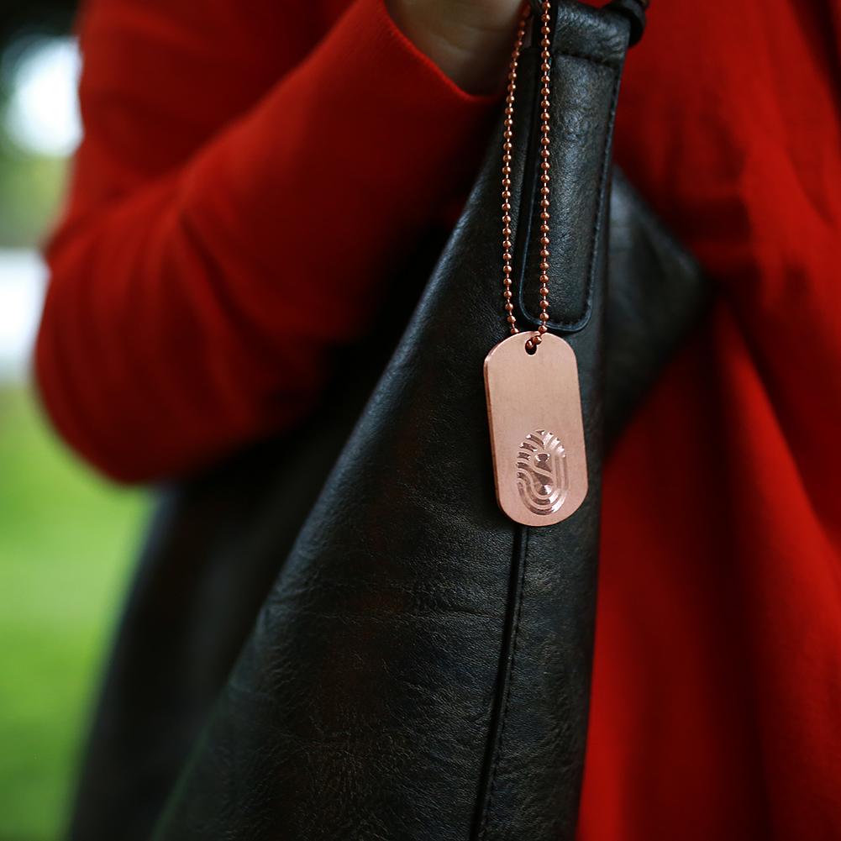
Grasp planning: width of the rose gold metal tag at pixel x=537, y=429?
Options: 1.1 centimeters | 2.4 centimeters
Answer: 2.4 centimeters
Please, the length of the rose gold metal tag at pixel x=537, y=429?
Options: 5.0 centimeters | 18.4 centimeters | 9.6 centimeters | 35.3 centimeters
Answer: 5.0 centimeters
From where this photo was taken, how far away is the rose gold metal tag at pixel x=537, y=429?
Options: 60.0 centimeters | 17.2 centimeters | 9.2 centimeters | 32.1 centimeters
Answer: 32.1 centimeters
